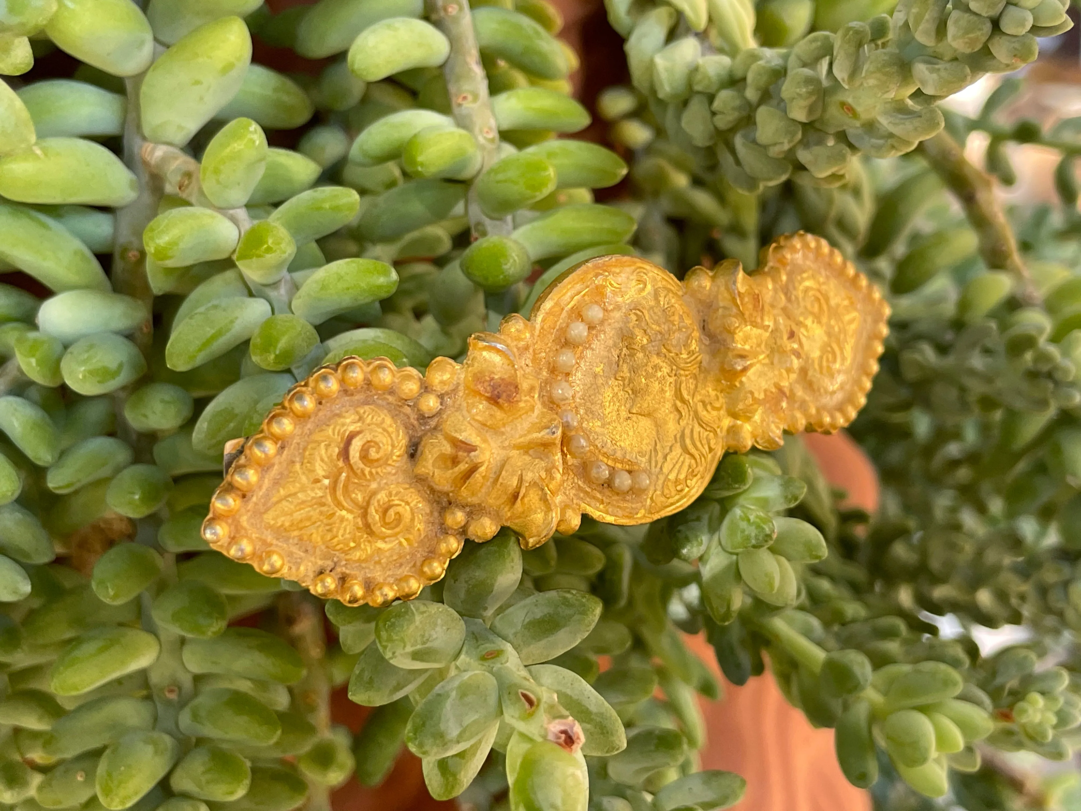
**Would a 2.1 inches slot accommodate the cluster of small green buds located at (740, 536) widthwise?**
yes

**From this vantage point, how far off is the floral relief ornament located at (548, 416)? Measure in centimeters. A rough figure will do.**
15 centimeters

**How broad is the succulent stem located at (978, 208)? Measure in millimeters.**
6 millimeters

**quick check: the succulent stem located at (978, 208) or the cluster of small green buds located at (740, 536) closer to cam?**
the cluster of small green buds

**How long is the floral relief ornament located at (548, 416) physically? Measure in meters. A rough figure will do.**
0.09 meters

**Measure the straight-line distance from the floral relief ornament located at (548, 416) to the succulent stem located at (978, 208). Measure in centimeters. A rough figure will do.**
10 centimeters

